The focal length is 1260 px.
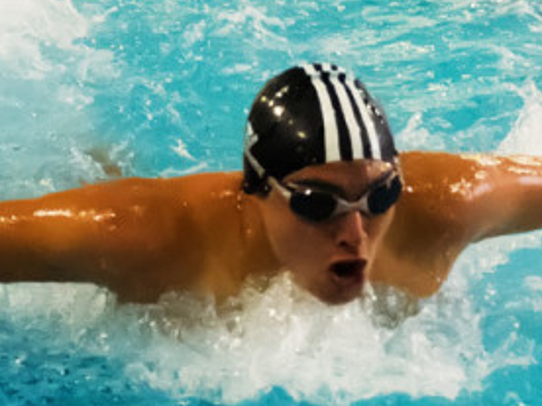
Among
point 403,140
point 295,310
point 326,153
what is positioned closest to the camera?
point 326,153

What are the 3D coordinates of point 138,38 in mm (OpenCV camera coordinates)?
(-554, -689, 5218)

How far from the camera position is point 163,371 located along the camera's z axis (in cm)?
320

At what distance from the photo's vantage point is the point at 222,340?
3175 millimetres

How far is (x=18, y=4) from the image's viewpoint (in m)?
5.42

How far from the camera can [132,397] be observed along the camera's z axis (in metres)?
3.15

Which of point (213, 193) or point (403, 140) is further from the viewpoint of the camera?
point (403, 140)

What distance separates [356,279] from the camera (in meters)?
2.76

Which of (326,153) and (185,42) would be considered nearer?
(326,153)

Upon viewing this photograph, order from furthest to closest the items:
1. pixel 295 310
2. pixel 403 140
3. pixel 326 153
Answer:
pixel 403 140 → pixel 295 310 → pixel 326 153

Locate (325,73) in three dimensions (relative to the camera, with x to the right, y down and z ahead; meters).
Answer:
(0.12, -0.29, 2.83)

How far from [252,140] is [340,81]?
24cm

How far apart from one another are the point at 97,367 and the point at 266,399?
0.44 meters

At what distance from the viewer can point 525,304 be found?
141 inches

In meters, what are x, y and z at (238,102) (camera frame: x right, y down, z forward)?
(-0.12, -0.38, 4.75)

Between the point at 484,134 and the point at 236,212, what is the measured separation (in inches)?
70.5

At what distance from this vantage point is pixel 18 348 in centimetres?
328

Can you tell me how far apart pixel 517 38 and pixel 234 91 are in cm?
131

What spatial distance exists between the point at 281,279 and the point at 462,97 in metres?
2.02

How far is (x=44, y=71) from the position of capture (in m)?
4.94

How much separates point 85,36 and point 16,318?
2.13 meters

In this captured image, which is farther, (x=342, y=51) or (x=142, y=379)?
(x=342, y=51)

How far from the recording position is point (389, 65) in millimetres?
5080
